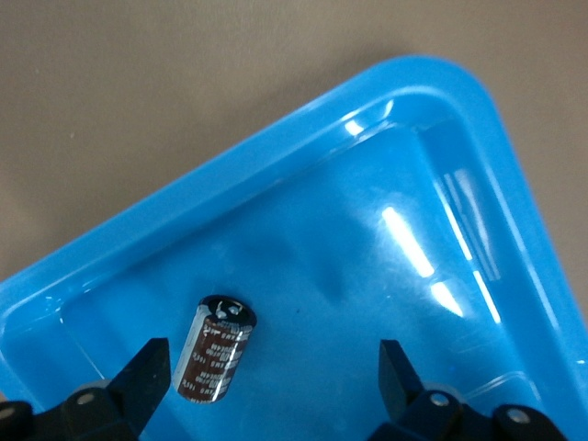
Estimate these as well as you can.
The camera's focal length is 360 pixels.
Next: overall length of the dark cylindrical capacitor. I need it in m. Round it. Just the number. 0.05
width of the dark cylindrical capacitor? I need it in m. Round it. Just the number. 0.03
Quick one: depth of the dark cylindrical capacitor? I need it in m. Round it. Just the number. 0.17
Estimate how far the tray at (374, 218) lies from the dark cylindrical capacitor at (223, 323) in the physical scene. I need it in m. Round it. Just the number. 0.09
